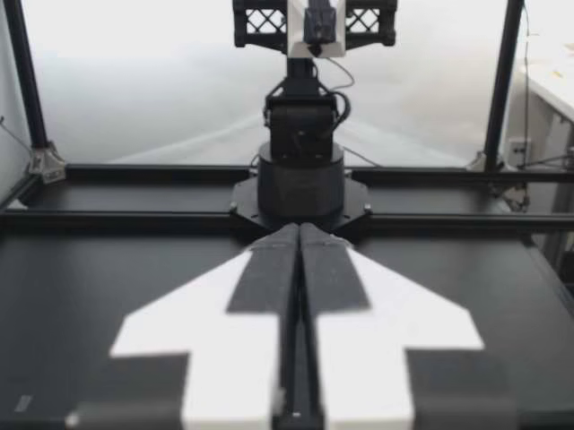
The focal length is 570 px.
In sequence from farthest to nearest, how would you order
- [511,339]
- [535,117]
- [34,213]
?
[535,117], [34,213], [511,339]

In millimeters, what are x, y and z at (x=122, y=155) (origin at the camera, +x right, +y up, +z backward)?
(-320, 100, -1006)

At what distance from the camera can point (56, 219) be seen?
790mm

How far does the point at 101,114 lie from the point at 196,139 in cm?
16.3

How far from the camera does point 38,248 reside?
744mm

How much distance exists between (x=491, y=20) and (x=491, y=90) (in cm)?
11.5

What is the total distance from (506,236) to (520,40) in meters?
0.336

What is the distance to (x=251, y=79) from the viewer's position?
0.951 metres

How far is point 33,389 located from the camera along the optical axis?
0.523 meters

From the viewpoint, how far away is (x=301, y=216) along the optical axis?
733mm

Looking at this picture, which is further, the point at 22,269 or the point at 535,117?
the point at 535,117

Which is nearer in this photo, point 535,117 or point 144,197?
point 144,197

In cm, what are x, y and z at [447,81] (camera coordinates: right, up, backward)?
(23.3, 21.5, -93.8)

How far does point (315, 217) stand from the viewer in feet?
2.417

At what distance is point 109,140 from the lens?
3.249 feet

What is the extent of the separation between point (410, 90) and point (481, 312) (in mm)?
448

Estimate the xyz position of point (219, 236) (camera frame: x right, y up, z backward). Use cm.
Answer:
(-11.5, -3.4, -77.2)

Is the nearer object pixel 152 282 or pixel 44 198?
pixel 152 282

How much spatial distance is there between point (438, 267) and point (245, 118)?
448 millimetres

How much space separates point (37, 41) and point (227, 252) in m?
0.483

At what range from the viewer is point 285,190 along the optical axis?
720mm

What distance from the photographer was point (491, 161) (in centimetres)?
94.2

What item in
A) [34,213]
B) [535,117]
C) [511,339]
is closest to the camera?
[511,339]
